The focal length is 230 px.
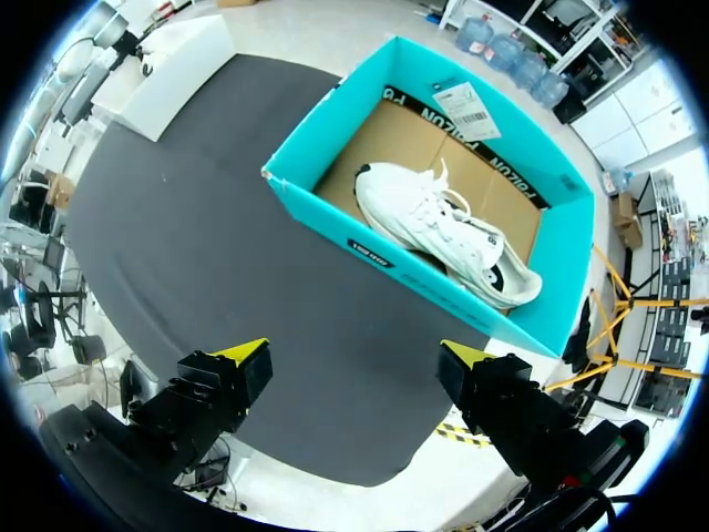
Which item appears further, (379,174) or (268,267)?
(268,267)

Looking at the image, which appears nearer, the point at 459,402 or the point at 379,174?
the point at 459,402

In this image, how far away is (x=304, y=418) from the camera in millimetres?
316

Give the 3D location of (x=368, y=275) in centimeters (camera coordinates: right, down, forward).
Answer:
(2.0, 2.2, 34.2)

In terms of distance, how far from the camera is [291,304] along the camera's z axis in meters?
0.331

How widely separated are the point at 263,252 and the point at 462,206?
0.327 metres

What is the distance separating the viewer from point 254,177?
0.341 m

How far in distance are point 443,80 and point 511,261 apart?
28.2cm

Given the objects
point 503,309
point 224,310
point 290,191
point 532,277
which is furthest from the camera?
point 503,309

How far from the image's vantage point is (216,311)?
1.049 feet

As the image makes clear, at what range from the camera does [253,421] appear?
308 millimetres

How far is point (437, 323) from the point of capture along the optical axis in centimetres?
34.4

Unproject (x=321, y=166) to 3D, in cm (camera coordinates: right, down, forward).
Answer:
(-4.7, -13.3, 31.2)

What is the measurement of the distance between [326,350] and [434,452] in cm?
32.4

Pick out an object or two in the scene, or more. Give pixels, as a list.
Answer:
- open teal cardboard shoebox [334,227]

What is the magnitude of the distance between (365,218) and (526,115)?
300 millimetres

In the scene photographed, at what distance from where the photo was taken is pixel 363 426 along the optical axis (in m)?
0.322

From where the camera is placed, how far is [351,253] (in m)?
0.341
